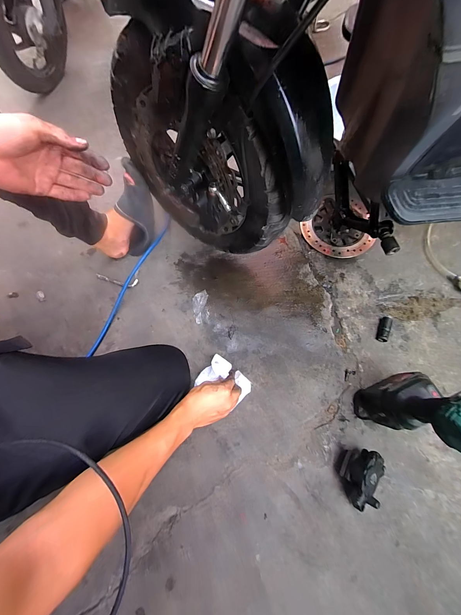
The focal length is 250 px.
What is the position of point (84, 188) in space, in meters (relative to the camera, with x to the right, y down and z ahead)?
(-0.220, -0.180, 0.380)

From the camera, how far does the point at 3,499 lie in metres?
0.33

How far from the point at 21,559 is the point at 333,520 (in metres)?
0.50

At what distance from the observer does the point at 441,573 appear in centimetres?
45.1

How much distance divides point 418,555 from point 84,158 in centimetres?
88.5

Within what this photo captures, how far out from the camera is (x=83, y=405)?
380 mm

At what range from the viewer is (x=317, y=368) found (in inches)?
23.25

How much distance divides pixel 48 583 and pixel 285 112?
0.54 metres

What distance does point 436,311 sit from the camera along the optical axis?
62.7cm

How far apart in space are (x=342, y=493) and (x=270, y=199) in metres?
0.58

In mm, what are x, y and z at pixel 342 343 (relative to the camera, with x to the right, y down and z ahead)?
(273, 88, 613)

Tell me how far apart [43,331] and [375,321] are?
844 millimetres

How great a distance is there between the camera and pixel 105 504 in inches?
12.00

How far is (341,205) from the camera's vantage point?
26.08 inches

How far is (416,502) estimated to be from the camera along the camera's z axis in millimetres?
496

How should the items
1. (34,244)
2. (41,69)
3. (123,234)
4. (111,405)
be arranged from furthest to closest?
(41,69) → (34,244) → (123,234) → (111,405)

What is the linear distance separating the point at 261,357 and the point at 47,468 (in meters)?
0.43

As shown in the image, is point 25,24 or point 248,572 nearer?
point 248,572

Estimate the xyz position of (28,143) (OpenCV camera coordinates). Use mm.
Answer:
(-246, -200, 307)

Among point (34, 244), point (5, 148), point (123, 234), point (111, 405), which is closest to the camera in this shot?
point (5, 148)

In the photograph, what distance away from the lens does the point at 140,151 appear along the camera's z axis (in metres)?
0.50

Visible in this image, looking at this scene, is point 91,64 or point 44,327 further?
point 91,64

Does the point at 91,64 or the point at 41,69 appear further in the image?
the point at 91,64
